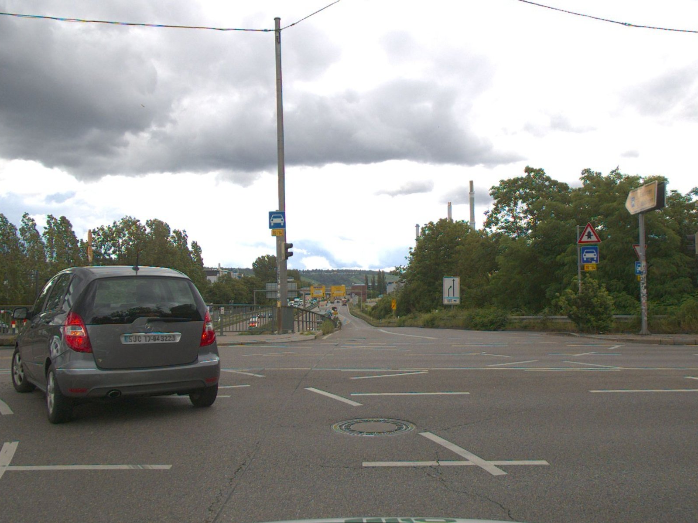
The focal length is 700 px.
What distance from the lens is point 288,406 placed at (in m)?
8.01

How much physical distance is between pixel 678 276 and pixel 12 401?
105ft

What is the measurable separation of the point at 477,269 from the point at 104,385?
202ft

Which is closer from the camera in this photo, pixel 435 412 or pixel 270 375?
pixel 435 412

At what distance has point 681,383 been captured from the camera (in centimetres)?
926

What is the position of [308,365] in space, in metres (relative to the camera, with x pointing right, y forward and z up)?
(-0.73, 12.62, -1.76)

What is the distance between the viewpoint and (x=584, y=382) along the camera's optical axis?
950 centimetres

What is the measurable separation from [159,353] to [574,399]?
4.76 metres

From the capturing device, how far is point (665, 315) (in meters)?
30.7

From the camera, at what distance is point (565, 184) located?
54091 mm

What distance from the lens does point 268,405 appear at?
321 inches

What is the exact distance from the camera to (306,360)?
538 inches

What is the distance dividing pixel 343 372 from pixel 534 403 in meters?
3.94

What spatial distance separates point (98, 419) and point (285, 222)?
18005 millimetres

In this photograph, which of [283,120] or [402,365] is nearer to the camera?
[402,365]

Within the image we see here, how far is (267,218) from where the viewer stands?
2491 centimetres

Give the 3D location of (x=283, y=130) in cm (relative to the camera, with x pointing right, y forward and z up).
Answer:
(-259, 2803, 499)

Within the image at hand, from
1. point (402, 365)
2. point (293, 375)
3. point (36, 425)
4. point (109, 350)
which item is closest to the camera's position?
point (109, 350)

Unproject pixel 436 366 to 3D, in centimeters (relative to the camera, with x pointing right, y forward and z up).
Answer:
(149, 1202, -171)

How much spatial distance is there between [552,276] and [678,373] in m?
32.2

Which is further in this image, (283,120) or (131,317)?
(283,120)

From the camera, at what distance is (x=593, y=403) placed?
8053 mm

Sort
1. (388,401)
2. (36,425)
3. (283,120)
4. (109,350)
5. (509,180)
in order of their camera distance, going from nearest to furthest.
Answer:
(109,350), (36,425), (388,401), (283,120), (509,180)
